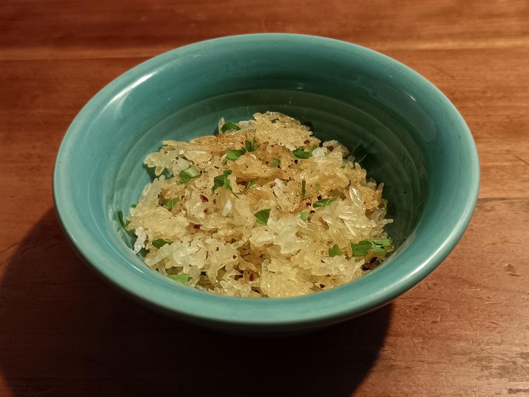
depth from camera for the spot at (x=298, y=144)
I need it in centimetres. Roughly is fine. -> 27cm, roughly.
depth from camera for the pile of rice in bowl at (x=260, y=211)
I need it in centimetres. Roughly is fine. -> 24cm, roughly.
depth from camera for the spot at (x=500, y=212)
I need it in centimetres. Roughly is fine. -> 28cm, roughly.
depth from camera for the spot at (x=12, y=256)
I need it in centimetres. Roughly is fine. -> 28cm, roughly.
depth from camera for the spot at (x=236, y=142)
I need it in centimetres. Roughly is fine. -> 27cm, roughly.
